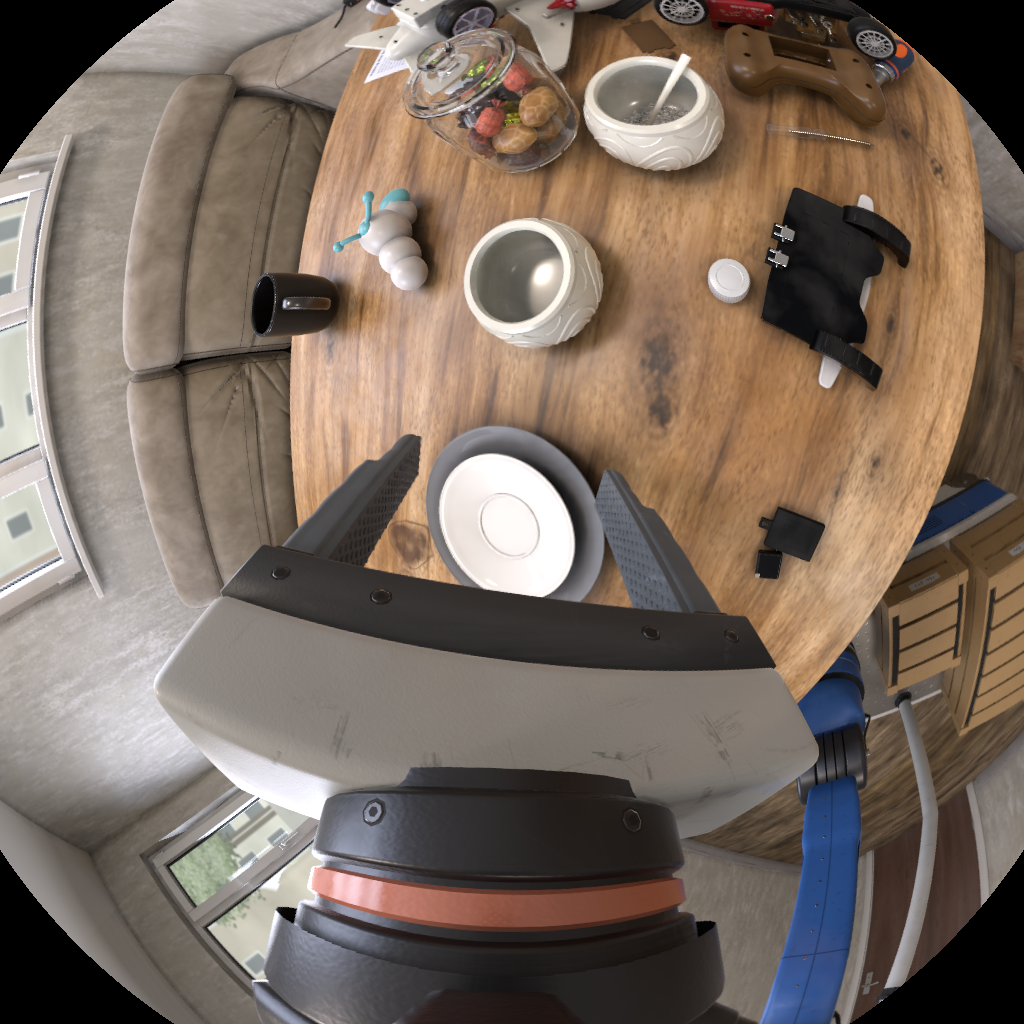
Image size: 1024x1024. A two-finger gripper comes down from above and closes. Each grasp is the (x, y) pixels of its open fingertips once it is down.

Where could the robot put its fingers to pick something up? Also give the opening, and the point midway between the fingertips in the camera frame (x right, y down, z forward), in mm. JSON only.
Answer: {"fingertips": [[507, 354], [528, 311]], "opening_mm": 39, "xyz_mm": [5, -139, 265]}

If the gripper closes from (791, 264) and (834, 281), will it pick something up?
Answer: No

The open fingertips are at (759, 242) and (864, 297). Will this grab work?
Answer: Yes

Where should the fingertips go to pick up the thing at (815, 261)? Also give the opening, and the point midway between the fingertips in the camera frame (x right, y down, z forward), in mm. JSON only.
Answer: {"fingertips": [[758, 243], [864, 298]], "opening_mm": 90, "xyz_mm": [214, -173, 159]}

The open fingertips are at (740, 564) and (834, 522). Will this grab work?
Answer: Yes

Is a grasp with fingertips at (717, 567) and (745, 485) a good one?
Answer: No

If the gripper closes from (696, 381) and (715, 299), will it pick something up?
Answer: No

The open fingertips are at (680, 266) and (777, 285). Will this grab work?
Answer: No

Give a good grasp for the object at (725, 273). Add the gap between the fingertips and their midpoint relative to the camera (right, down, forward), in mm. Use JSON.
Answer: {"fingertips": [[702, 296], [751, 269]], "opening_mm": 46, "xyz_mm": [155, -166, 199]}

